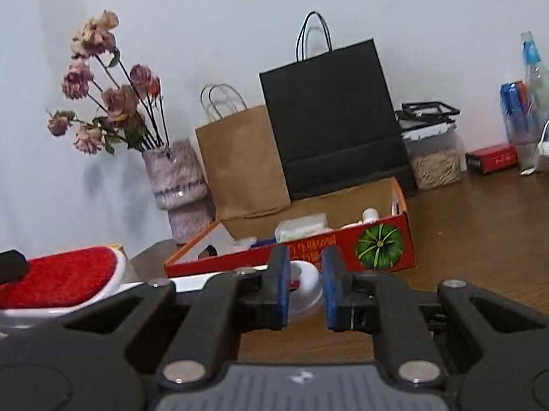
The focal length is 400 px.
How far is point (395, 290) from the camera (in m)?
0.09
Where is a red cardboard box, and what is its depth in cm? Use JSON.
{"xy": [382, 243], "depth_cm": 46.1}
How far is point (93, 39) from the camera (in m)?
0.67
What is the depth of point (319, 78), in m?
0.80
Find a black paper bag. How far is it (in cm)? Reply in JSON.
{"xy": [337, 132], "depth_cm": 80.4}
